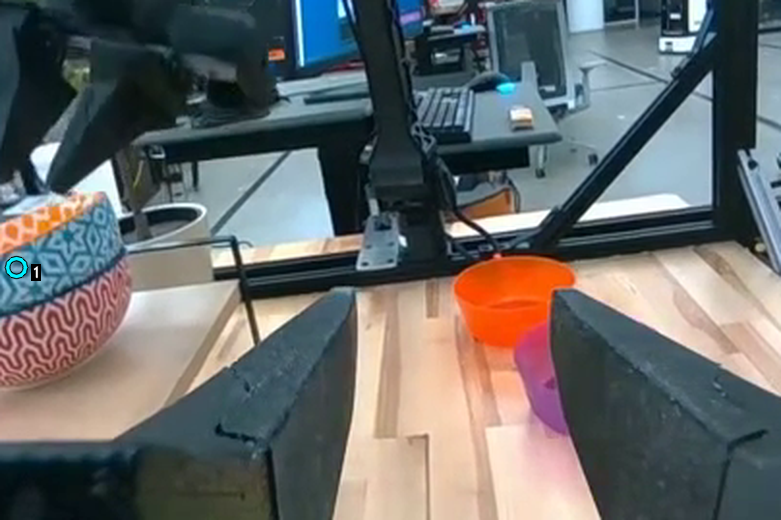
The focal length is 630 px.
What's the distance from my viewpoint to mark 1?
305 mm
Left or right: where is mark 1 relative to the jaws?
left
